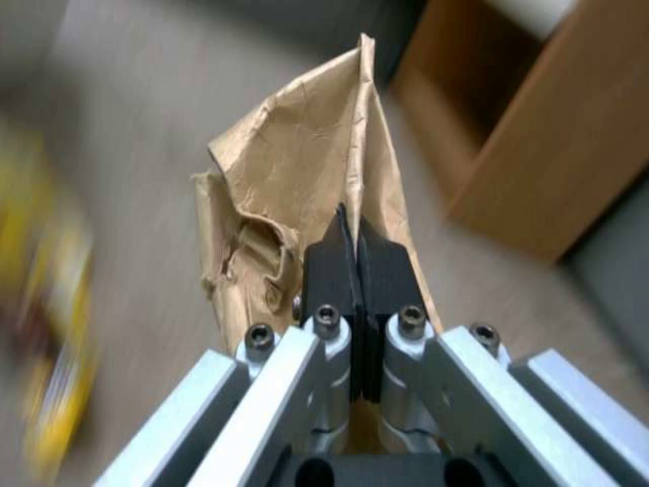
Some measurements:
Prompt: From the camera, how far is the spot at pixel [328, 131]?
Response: 15.8 cm

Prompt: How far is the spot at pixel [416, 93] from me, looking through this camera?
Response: 78.2 cm

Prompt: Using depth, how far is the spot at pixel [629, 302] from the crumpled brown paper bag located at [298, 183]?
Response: 76.5 cm

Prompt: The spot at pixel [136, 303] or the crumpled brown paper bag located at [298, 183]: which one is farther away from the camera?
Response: the spot at pixel [136, 303]

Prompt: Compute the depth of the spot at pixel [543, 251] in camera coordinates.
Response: 66.3 cm

